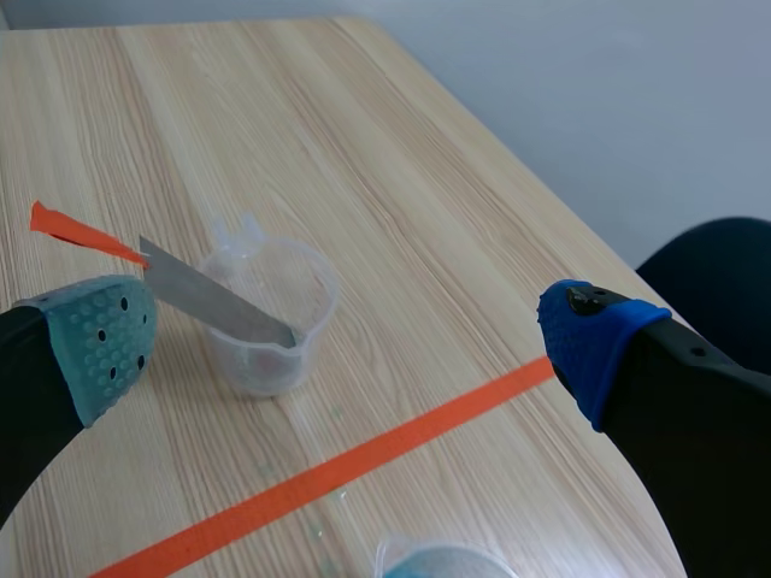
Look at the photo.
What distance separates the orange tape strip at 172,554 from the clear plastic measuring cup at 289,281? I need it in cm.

Somewhere around 22.5 cm.

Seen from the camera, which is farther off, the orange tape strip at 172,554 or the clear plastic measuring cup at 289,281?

I'd go with the clear plastic measuring cup.

